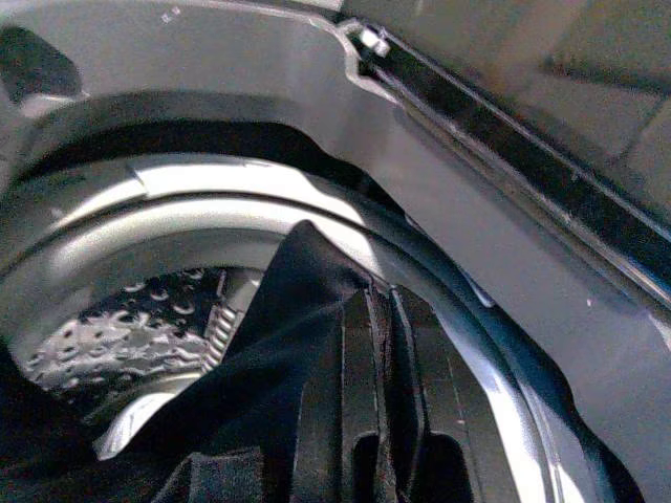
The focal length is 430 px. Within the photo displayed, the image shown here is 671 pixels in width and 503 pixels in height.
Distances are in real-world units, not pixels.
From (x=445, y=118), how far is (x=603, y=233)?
0.432 ft

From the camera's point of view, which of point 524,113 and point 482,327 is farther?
point 482,327

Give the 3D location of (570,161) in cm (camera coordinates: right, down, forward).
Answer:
(14.2, -5.0, 25.6)

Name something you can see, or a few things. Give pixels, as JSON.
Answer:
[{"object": "black garment", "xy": [253, 355]}]

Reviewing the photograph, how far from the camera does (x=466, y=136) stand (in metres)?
0.297

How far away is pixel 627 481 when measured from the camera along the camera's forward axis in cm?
25.7

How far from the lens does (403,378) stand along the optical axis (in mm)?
76

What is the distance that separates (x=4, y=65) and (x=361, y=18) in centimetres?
26.0

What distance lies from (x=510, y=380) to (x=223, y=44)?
0.336 m

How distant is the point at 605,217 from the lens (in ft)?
0.792

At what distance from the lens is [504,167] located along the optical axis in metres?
0.276

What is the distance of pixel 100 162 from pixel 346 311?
281 mm

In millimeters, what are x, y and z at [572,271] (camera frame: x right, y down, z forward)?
(138, 16, 247)

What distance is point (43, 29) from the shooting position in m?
0.216

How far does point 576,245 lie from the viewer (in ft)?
0.807

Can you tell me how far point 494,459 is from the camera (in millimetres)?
62

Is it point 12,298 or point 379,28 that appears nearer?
point 12,298

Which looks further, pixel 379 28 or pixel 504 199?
pixel 379 28
